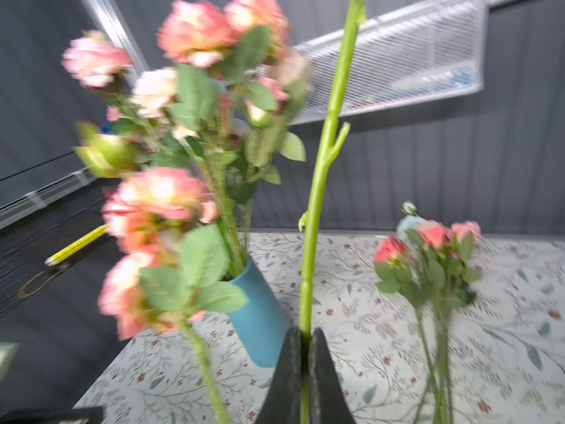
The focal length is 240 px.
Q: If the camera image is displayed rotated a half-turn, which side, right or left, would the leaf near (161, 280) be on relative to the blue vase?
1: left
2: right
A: 2
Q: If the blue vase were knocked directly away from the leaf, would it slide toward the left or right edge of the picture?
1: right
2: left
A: 1
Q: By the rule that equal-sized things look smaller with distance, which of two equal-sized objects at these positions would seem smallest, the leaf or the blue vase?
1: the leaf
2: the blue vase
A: 2
